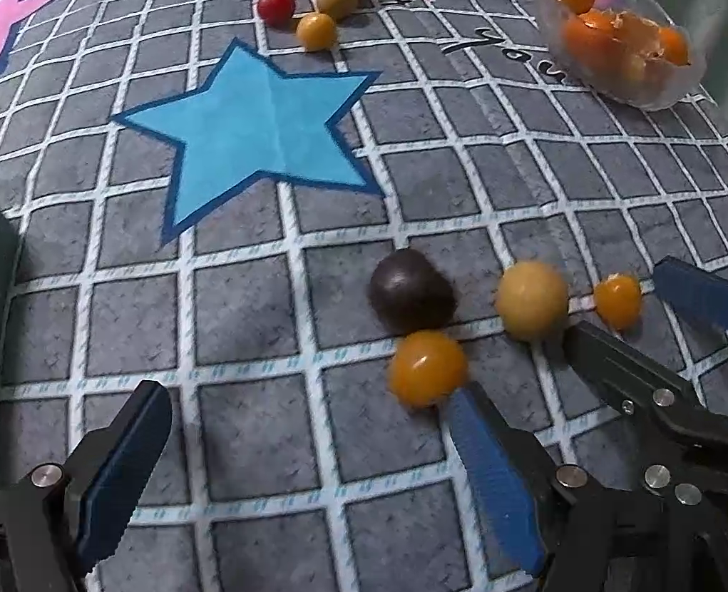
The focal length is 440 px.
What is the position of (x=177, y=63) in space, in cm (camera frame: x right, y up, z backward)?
(-10.0, 12.8, -20.1)

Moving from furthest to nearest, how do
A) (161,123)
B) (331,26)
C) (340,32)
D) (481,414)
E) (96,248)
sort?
(340,32)
(331,26)
(161,123)
(96,248)
(481,414)

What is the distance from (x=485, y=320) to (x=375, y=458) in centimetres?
6.1

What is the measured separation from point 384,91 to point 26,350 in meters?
0.195

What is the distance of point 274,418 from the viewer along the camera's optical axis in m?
0.128

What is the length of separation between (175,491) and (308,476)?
0.040m

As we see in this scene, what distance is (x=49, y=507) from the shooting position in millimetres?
61

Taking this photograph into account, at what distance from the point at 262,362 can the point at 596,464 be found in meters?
0.120

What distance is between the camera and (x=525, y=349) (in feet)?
0.482

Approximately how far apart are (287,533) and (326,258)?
0.303 feet

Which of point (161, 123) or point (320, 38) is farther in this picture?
point (320, 38)

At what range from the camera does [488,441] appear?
0.312ft

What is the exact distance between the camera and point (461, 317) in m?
0.150

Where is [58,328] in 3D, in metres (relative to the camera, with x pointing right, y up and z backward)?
(-0.108, -0.013, -0.129)

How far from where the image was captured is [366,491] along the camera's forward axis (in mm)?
122

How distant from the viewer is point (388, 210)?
166 millimetres

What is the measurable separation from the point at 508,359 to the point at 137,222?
14.7 centimetres

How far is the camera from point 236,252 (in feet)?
0.498

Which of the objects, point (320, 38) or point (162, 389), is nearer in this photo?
point (162, 389)

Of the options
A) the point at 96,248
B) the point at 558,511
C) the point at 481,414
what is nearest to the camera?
the point at 558,511

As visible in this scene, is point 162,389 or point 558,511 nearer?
point 558,511

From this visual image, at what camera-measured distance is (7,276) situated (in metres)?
0.131

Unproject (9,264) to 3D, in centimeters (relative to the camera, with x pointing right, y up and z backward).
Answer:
(-14.0, 1.1, -13.3)
